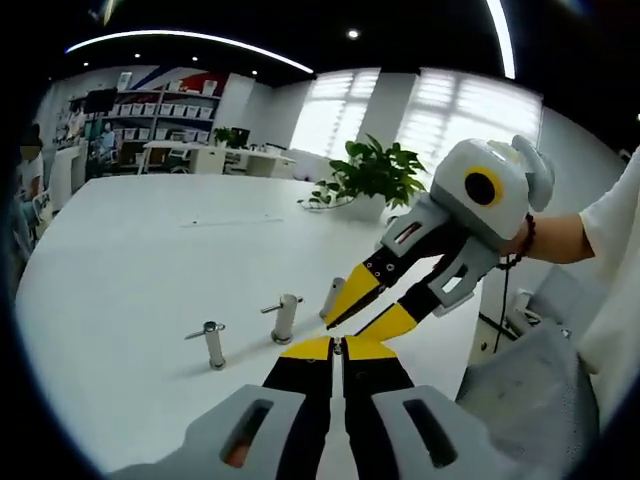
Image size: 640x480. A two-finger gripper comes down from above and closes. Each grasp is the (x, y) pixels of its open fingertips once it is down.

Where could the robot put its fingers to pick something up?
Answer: [[206, 370], [217, 320]]

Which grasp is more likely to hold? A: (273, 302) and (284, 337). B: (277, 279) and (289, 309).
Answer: A

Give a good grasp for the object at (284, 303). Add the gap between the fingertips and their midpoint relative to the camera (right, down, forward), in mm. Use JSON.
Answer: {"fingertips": [[276, 303], [295, 333]], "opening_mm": 50, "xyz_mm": [-56, 85, 227]}

